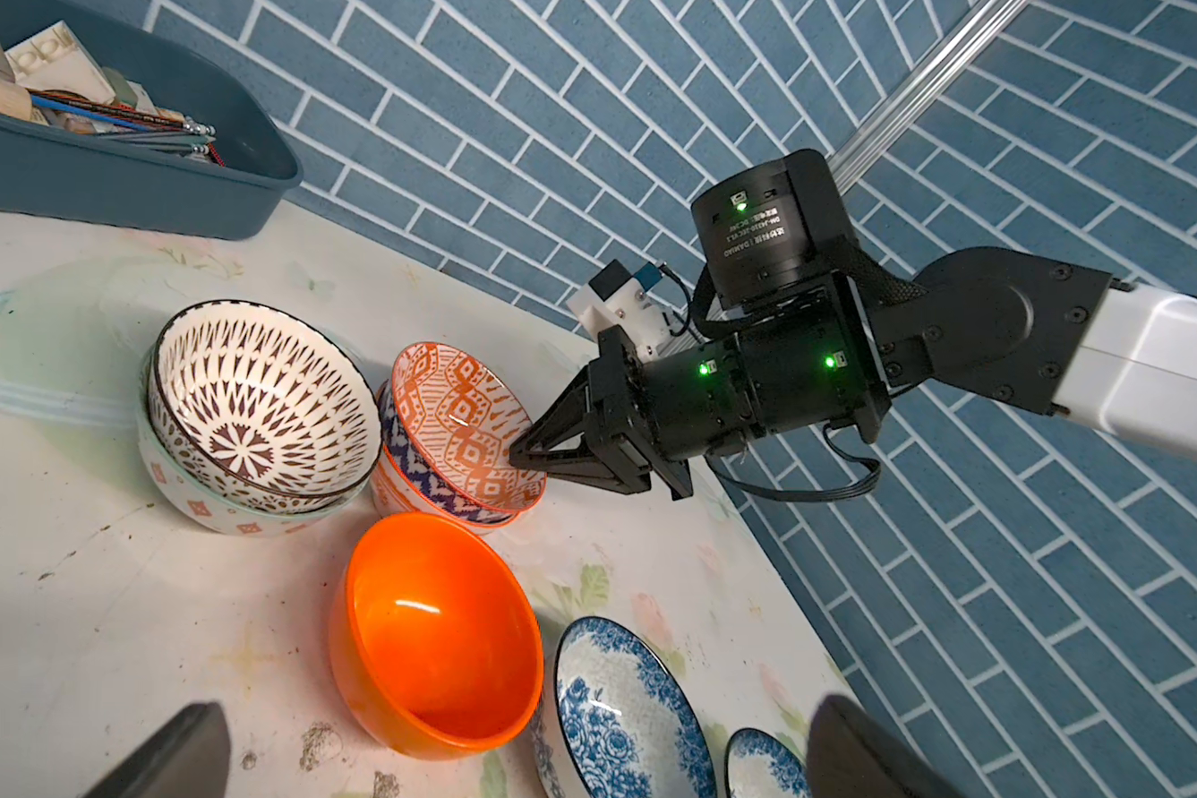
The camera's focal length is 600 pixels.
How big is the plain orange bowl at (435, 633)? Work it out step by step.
Physical size ≈ 10.8 cm
Edges: (436, 516), (436, 759)
Size in pixels = 759 − 516 = 243 px
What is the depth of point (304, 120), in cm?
56.6
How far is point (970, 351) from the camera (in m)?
0.245
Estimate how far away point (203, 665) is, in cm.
25.9
